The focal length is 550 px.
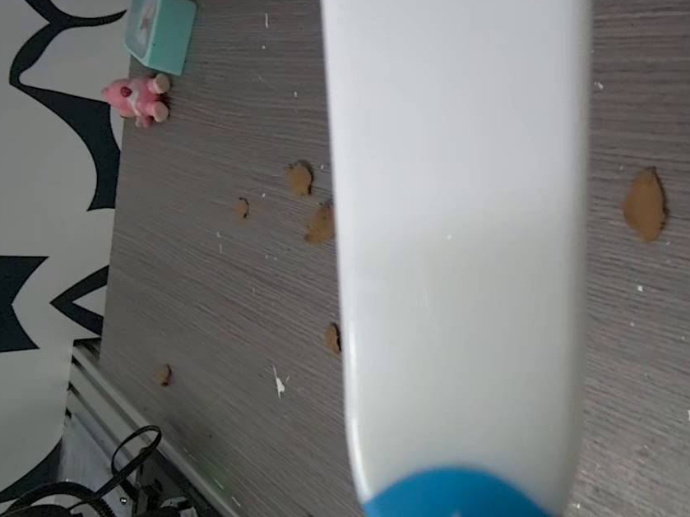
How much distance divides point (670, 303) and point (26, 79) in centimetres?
60.6

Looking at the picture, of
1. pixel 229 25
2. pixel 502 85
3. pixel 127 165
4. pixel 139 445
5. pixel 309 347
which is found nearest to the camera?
pixel 502 85

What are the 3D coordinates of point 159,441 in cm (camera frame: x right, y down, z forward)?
(-15.6, 15.2, 55.0)

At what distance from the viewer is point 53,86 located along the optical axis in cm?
60.9

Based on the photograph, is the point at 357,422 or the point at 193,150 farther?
the point at 193,150

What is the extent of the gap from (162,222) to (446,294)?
1.720 feet

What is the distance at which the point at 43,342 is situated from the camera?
675 millimetres

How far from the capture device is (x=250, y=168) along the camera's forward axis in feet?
1.46

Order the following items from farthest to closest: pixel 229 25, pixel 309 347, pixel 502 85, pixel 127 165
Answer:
1. pixel 127 165
2. pixel 229 25
3. pixel 309 347
4. pixel 502 85

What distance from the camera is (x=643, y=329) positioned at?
0.20 meters

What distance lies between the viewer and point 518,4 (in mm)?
58

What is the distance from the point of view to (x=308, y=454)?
0.38 metres

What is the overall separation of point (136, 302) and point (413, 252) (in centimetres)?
57.6

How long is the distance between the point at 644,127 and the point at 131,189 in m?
0.52

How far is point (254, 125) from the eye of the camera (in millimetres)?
439

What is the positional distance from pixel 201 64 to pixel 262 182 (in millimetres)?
142

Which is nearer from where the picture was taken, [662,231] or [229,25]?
[662,231]

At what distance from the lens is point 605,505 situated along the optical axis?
8.61 inches

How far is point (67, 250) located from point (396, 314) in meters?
0.65

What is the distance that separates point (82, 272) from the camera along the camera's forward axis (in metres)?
0.67

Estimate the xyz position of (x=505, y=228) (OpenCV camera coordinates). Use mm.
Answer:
(19, -3, 63)

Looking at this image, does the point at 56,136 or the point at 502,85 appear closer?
the point at 502,85

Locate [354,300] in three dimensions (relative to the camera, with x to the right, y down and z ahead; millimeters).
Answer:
(2, 5, 71)
